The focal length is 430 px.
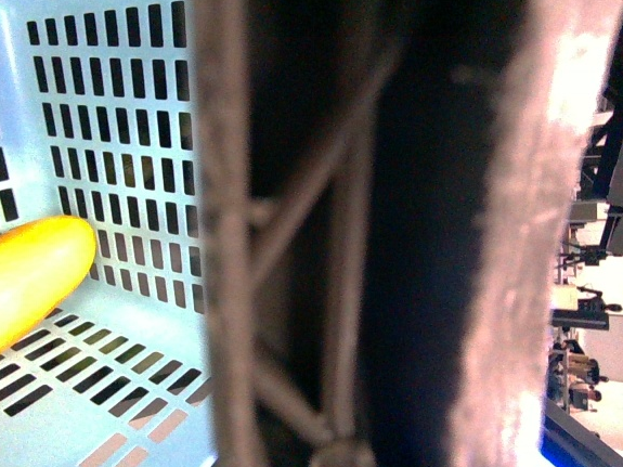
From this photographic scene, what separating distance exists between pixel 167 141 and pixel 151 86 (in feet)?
0.103

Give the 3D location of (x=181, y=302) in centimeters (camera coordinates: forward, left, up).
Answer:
(29.2, 8.8, -4.7)

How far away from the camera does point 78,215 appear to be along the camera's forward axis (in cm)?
30.2

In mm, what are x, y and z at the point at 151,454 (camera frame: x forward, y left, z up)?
(207, 79, -108)

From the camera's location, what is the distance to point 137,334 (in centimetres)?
28.3

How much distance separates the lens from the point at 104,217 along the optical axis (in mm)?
292

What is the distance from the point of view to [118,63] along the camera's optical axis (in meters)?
0.251

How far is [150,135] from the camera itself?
0.842 feet

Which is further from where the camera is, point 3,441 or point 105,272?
point 105,272

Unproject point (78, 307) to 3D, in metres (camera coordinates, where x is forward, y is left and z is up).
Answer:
(0.311, 0.170, -0.054)

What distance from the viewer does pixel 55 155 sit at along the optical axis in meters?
0.292

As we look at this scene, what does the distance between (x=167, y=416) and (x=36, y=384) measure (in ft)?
0.289

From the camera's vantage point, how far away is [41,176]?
298 mm

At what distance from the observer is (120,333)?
287 mm

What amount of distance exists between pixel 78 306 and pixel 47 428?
0.106 metres

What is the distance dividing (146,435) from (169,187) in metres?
0.140

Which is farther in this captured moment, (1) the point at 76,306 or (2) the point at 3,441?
(1) the point at 76,306

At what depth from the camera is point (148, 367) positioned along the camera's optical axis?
0.866 ft

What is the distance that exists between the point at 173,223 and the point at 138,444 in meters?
0.127

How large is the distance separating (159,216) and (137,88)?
0.252 ft
